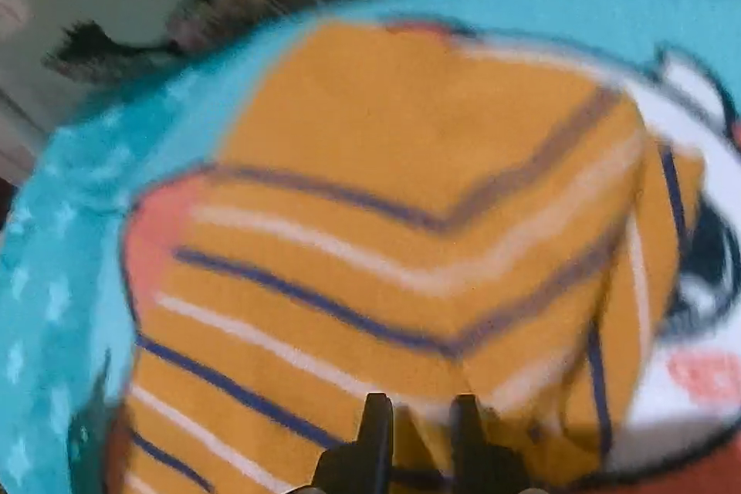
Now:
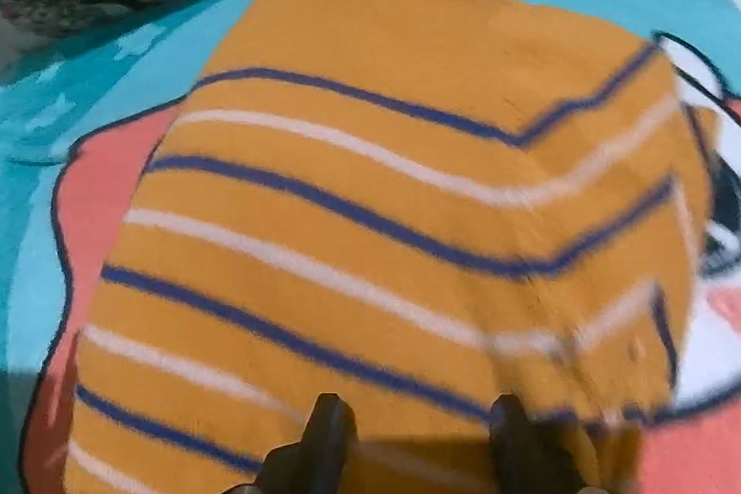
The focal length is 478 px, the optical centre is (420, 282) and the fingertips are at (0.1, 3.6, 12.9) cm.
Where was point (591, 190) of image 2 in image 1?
[503, 269]
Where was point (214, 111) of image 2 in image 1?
[215, 209]
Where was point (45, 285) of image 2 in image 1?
[117, 327]
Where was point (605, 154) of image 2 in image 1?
[523, 231]
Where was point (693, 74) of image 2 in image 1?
[694, 96]
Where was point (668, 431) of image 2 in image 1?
out of view
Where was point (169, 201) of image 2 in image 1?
[178, 291]
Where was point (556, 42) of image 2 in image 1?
[501, 106]
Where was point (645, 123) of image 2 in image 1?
[579, 189]
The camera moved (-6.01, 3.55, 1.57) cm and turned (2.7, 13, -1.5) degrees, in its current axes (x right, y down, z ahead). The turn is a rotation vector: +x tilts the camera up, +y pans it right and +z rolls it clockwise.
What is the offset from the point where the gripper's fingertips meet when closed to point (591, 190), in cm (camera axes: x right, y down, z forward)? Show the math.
Match in image 1: (503, 269)
Lens distortion: small
Corrected for the turn = (503, 269) rotated by (-2.7, -13, 1.5) degrees = (394, 292)
Disparity in x = 394 - 591 = -197 px
Pixels from centre = 394 - 420 = -26 px
Depth = (focal length × move right - pixels from centre × move ahead) / disparity = (478 × (-6.01) - (-26) × 1.57) / (-197) = (-2872.78 - (-40.82)) / (-197) = -2831.96 / (-197) = 14.4 cm
Right of the camera ≈ 5.5 cm
Down from the camera ≈ -2.9 cm
From the fingertips = (right, down, depth) - fingertips = (5.5, -2.9, 14.4) - (0.1, 3.6, 12.9) = (5.4, -6.5, 1.5) cm
Would closing now pinch that exact spot? no
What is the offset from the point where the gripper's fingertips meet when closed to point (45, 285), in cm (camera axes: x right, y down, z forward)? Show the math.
Match in image 1: (117, 327)
Lens distortion: too large to triangulate
Estimated depth ≈ 22.1 cm
Right of the camera ≈ -22.5 cm
Down from the camera ≈ 0.2 cm
From the fingertips = (right, down, depth) - fingertips = (-22.5, 0.2, 22.1) - (0.1, 3.6, 12.9) = (-22.6, -3.4, 9.2) cm
Would closing now pinch that exact spot? no
